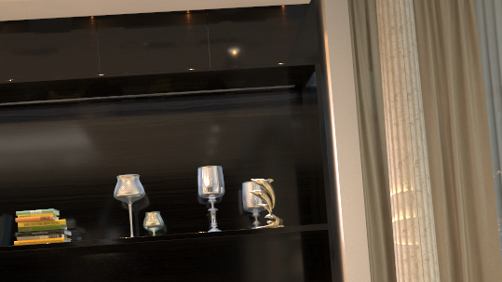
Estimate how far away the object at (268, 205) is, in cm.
476.2
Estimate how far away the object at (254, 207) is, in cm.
500.6
